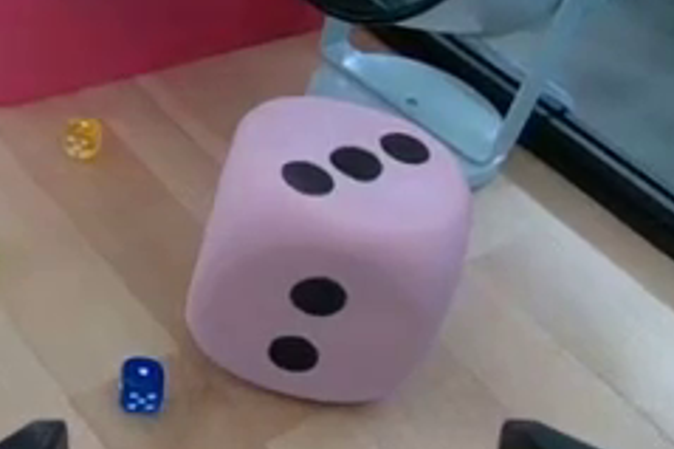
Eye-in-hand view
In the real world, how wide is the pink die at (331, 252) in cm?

7.9

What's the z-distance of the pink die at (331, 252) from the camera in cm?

27.5

